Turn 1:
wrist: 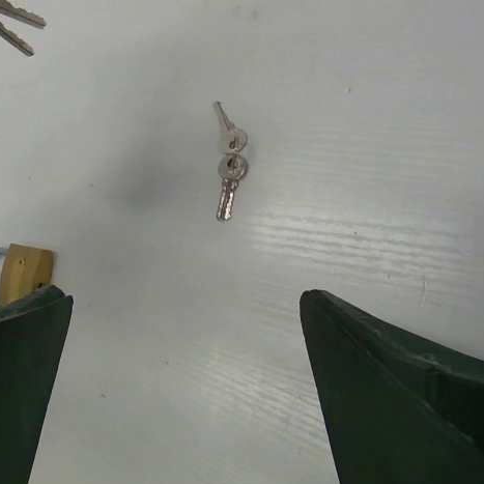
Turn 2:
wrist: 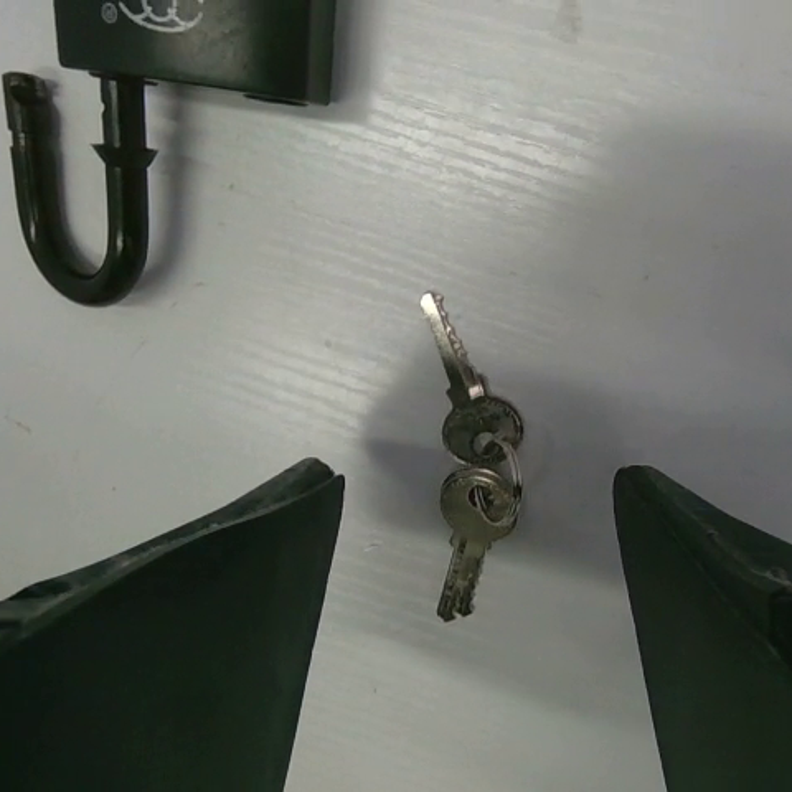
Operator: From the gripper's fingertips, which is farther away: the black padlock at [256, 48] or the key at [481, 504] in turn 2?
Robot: black padlock
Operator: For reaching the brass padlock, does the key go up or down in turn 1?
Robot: down
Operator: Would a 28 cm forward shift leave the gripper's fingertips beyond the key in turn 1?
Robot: yes
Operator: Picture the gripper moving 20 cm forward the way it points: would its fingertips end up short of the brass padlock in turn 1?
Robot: no
